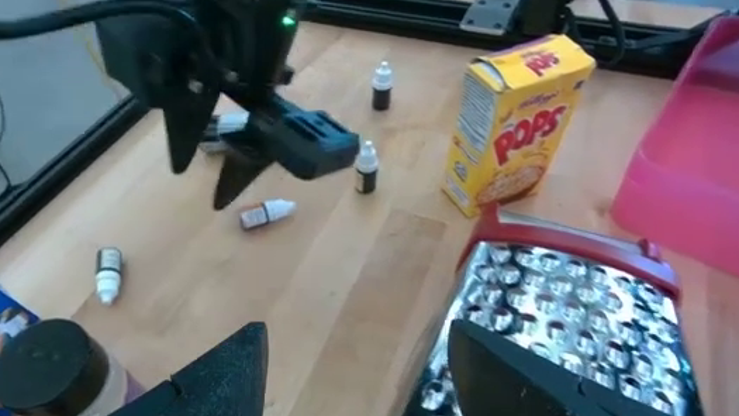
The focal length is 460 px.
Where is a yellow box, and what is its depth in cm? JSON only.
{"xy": [524, 81], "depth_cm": 28.6}
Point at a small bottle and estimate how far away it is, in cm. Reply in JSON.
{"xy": [107, 278], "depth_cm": 34.3}
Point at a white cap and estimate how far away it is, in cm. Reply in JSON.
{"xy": [383, 81], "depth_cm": 45.6}
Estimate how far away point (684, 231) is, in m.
0.324
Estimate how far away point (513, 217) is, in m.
0.286
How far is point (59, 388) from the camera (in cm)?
19.0
